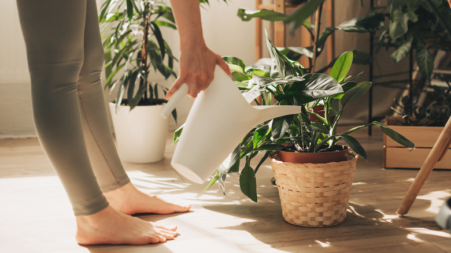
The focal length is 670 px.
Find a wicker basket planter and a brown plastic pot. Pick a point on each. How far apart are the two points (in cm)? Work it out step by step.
Wicker basket planter: at (313, 190), depth ≈ 171.5 cm
Brown plastic pot: at (315, 156), depth ≈ 171.6 cm
Offset in the image plane ≈ 8.6 cm
Depth offset = 171.6 - 171.5 = 0.1 cm
Distance = √(offset in the image plane² + depth offset²) = √(8.6² + 0.1²) = 8.6 cm
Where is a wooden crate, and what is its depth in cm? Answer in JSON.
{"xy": [417, 153], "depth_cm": 230.6}
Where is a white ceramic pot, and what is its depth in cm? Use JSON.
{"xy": [140, 133], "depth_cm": 252.2}
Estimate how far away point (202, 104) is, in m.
1.453
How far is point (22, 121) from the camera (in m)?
3.145
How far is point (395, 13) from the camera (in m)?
2.680
